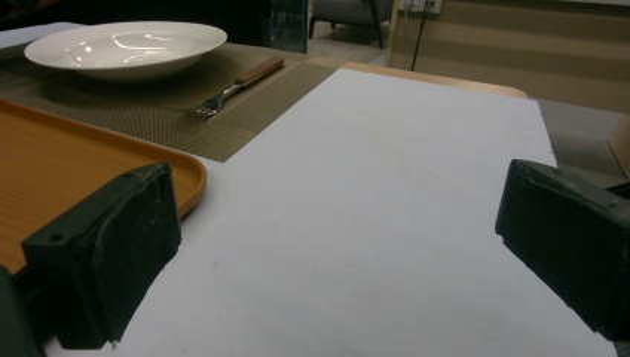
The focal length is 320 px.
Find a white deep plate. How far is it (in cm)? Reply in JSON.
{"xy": [128, 52], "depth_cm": 42.7}
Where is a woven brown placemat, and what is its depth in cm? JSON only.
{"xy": [138, 110], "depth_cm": 30.9}
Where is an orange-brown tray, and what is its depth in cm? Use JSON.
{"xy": [61, 155], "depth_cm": 23.7}
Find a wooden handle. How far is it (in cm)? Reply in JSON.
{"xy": [272, 64], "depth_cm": 40.6}
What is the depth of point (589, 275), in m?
0.067
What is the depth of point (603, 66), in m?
1.200
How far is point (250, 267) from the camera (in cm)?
16.6
